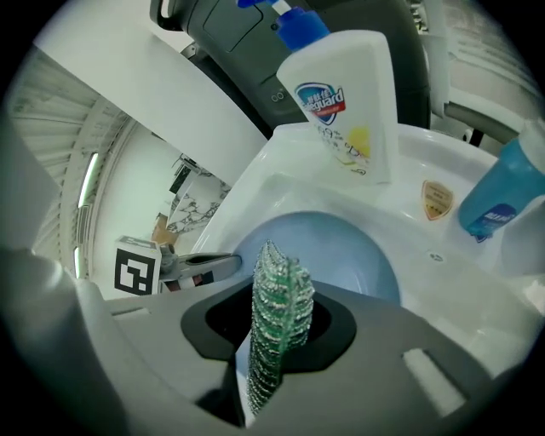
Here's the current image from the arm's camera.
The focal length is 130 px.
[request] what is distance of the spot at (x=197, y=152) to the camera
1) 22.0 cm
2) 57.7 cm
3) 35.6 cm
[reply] 3
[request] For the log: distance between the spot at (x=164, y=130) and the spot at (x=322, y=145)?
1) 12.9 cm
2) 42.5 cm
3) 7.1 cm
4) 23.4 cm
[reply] 2
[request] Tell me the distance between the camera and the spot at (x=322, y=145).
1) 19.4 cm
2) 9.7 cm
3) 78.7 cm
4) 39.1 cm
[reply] 1
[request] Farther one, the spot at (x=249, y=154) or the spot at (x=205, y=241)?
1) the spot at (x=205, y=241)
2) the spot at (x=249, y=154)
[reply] 2
